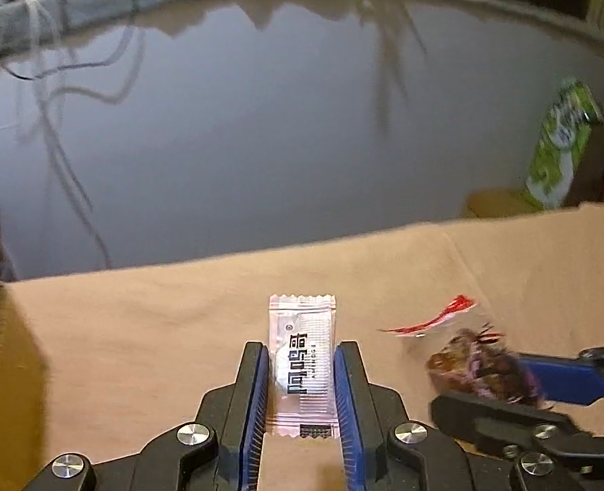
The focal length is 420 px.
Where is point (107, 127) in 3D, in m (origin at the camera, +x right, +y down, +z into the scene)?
(-0.304, -0.184, 0.582)

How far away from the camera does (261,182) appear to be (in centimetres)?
71.8

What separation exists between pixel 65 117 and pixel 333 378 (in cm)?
61.7

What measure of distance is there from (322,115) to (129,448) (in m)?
0.600

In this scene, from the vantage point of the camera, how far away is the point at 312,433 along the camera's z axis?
113mm

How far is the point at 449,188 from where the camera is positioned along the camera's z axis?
0.849 meters

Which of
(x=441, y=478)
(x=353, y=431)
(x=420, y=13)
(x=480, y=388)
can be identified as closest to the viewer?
(x=441, y=478)

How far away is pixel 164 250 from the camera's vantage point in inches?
29.33

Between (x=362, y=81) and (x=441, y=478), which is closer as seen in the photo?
(x=441, y=478)

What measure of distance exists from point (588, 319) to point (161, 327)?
0.316 m

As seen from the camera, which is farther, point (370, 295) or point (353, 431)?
point (370, 295)

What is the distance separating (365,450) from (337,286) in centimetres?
21.2

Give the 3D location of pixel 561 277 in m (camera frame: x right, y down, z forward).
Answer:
(0.221, 0.027, 0.305)

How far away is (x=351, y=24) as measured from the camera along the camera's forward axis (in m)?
0.590

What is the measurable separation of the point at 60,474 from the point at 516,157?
0.983 meters

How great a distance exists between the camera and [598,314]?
272 mm

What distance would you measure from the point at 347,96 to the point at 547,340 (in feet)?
1.734

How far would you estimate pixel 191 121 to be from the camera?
0.618 m

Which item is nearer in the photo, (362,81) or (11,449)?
(11,449)

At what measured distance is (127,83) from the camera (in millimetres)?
551

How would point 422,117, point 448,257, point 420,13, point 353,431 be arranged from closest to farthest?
point 353,431
point 448,257
point 420,13
point 422,117

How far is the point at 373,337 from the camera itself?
0.845 ft

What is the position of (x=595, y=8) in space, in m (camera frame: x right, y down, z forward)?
(1.424, -1.152, 1.389)
